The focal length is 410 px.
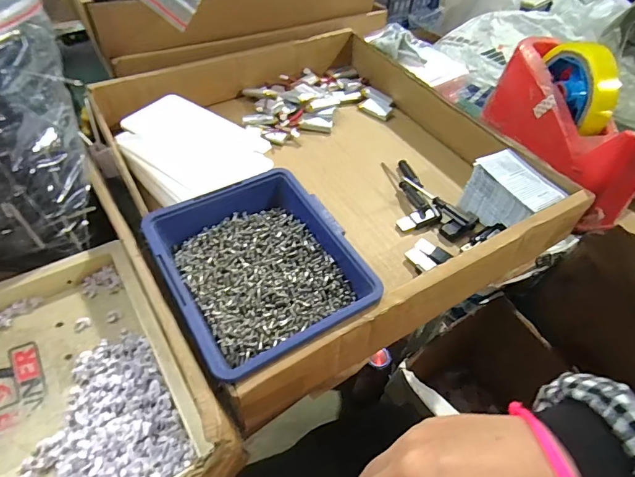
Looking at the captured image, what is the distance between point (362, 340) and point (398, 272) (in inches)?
3.73

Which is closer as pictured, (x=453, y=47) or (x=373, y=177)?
(x=373, y=177)

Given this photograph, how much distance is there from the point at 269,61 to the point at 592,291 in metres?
0.66

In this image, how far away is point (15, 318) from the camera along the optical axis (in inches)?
11.68

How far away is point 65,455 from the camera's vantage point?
0.775 feet

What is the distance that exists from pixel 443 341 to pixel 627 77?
0.84 metres

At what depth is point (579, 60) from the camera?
382 millimetres

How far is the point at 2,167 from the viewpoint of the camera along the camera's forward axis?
263 millimetres

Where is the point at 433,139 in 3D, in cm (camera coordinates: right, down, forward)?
(14.2, -12.1, 49.6)

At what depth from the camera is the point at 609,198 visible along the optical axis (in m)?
0.36

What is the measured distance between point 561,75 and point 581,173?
4.71 inches

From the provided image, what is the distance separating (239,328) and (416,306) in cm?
12.4

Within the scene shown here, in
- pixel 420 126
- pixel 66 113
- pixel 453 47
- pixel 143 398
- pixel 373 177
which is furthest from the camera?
pixel 453 47

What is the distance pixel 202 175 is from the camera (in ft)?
1.19

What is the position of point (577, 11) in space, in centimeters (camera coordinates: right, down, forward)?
(80.9, -70.6, 126.6)

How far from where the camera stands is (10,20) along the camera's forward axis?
0.25 m

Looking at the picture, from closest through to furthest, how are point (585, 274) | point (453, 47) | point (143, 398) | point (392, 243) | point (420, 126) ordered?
1. point (143, 398)
2. point (392, 243)
3. point (420, 126)
4. point (585, 274)
5. point (453, 47)

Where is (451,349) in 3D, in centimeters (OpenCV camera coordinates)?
(34.3, 28.4, 104.4)

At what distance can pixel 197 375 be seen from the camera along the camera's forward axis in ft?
0.76

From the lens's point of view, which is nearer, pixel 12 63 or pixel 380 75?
pixel 12 63

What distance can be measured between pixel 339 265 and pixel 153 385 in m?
0.15

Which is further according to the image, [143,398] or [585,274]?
[585,274]

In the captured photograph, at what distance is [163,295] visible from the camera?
0.868 feet
